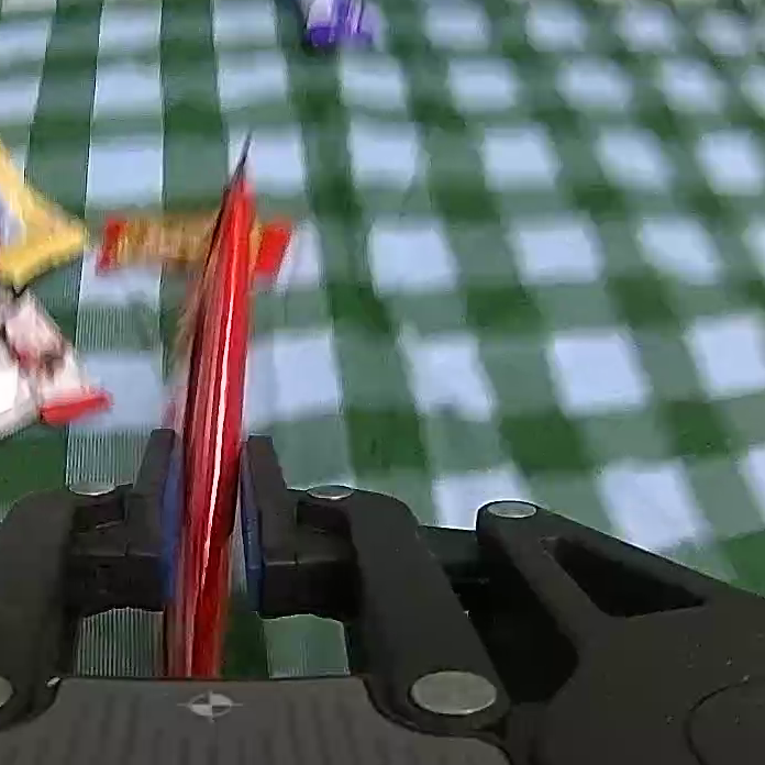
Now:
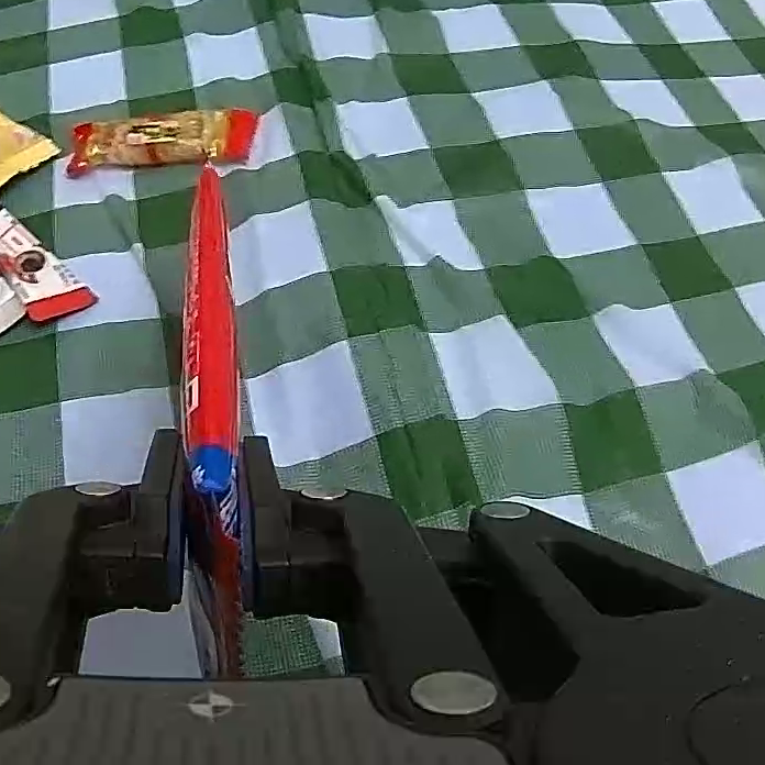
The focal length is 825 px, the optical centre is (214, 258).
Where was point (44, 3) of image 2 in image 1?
[91, 82]
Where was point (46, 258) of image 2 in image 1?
[66, 355]
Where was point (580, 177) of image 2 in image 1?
[601, 323]
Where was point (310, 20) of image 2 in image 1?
[353, 131]
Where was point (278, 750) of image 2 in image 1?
on the gripper
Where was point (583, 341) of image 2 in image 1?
[582, 498]
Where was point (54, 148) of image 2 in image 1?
[85, 241]
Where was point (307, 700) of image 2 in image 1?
on the gripper
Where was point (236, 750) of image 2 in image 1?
on the gripper
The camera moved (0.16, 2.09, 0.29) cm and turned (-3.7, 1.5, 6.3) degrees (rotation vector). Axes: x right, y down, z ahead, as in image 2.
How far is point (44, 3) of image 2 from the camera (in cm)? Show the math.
Same point in image 1: (91, 82)
Lens distortion: too large to triangulate
Depth ≈ 38.4 cm
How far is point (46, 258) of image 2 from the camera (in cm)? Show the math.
Same point in image 1: (66, 355)
Lens distortion: small
With the camera's turn undone = (66, 355) rotated by (3.7, -1.5, -6.3) degrees = (53, 319)
Parallax in y = 319 − 258 = 61 px
Pixels from centre = 319 − 258 = 61 px
Depth = (focal length × move down − pixels from centre × move ahead) / parallax = (825 × 2.09 − 61 × 0.29) / 61 = (1724.25 − 17.69) / 61 = 1706.56 / 61 = 28.0 cm
